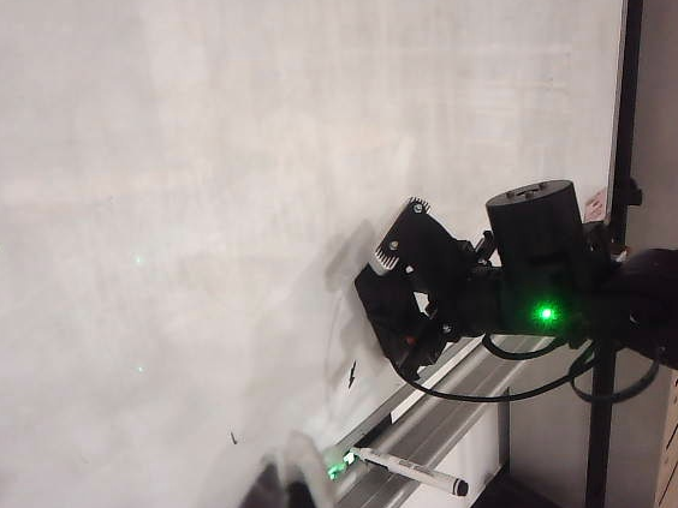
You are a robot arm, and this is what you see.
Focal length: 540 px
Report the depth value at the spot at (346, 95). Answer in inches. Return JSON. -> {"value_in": 17.4}
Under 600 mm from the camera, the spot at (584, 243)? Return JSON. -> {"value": true}
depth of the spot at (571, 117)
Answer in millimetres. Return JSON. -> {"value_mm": 776}
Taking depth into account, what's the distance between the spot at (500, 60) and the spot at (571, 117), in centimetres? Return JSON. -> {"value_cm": 22.9}
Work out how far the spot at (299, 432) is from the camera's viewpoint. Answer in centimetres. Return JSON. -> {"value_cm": 48.9}
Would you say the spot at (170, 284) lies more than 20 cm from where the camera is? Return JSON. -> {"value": true}
